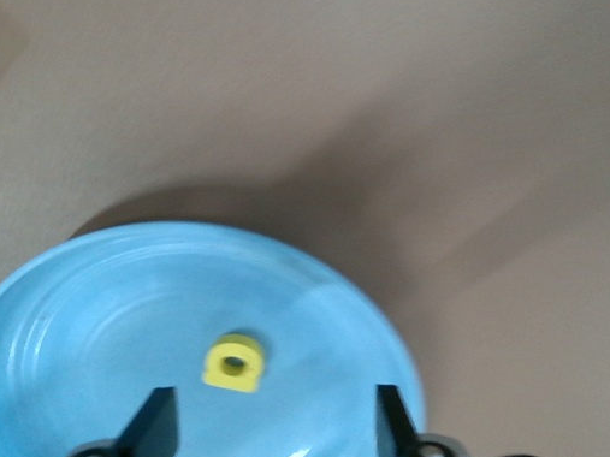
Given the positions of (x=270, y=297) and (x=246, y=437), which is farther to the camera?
(x=246, y=437)

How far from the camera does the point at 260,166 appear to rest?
0.608 feet

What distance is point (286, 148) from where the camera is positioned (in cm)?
18.3

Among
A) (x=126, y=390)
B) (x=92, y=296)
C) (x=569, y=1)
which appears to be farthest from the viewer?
(x=126, y=390)

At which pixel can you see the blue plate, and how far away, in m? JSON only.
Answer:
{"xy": [61, 332], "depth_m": 0.204}

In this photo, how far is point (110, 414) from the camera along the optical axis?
22.2cm

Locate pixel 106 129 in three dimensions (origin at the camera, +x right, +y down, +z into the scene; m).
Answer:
(-0.077, -0.038, 0.180)

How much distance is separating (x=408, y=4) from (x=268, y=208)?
0.303 feet

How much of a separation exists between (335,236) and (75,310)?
4.58 inches

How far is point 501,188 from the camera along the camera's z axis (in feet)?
0.622

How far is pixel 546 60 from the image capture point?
172 millimetres

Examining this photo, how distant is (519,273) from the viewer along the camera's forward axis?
204 mm

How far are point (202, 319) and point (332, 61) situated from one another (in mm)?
120

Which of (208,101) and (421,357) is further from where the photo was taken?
(421,357)

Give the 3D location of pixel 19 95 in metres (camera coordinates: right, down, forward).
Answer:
(-0.107, -0.050, 0.175)

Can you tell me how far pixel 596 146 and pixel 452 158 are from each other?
0.057 m

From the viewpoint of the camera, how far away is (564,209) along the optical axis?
193 millimetres

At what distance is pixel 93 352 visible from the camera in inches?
8.27
